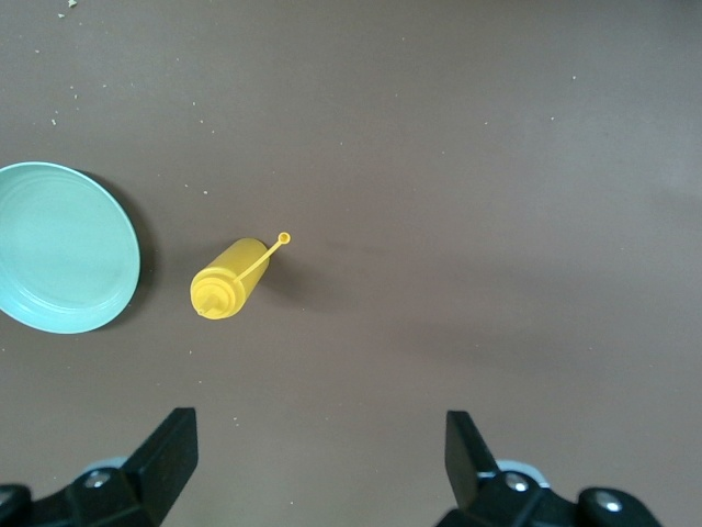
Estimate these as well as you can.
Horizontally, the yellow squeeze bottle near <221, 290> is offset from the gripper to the left.
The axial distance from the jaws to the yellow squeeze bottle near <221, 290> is 0.196 m.
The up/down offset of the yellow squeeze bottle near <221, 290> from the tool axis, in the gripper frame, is 0.016 m up.
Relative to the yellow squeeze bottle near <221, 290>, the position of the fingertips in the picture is lower.
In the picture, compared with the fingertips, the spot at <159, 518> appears lower.
